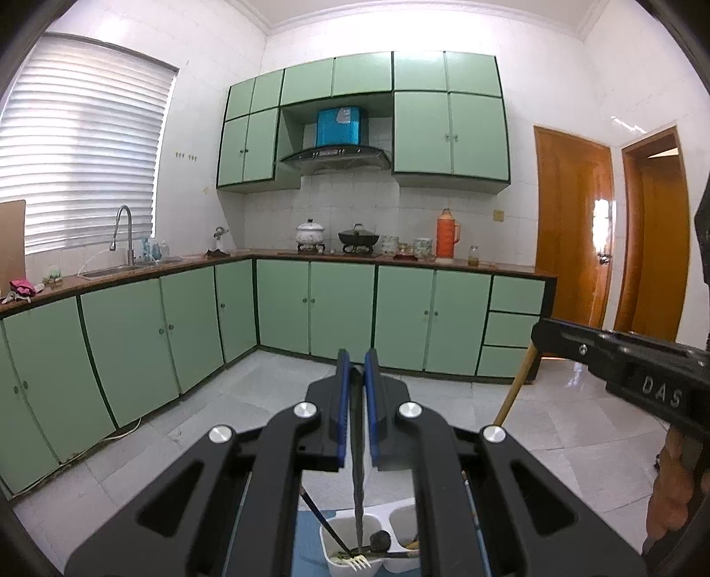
Question: Give the depth of the surface at x=438, y=265 relative to the camera.
A. 1.60 meters B. 0.78 meters
Answer: A. 1.60 meters

Question: What distance is the surface at x=288, y=330 from the camera at?
A. 1.14 meters B. 2.01 meters
Answer: B. 2.01 meters

Question: Next, the distance between the surface at x=406, y=239 and the surface at x=281, y=325.
A. 1.20 meters B. 2.15 meters
Answer: A. 1.20 meters

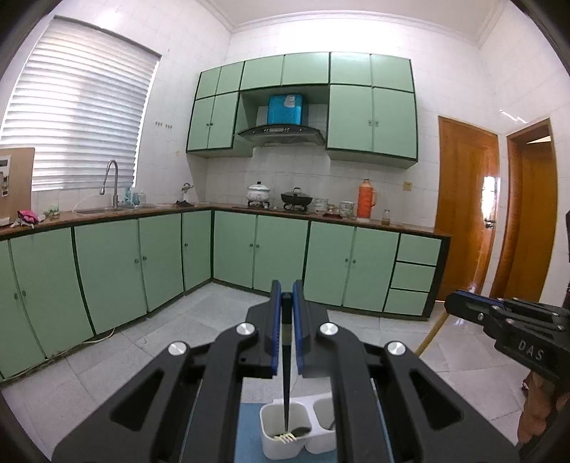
Question: Give the depth of the surface at x=213, y=276 relative to the camera.
A. 3.34 meters B. 2.15 meters C. 1.38 meters
Answer: B. 2.15 meters

Question: What distance is the surface at x=372, y=235 from the camera at?
A. 0.90 meters B. 2.87 meters C. 1.60 meters
Answer: C. 1.60 meters

Question: Next, the distance between the surface at x=303, y=209 and the surface at x=213, y=276.
A. 1.84 meters B. 0.42 meters C. 0.69 meters D. 1.13 meters
Answer: D. 1.13 meters

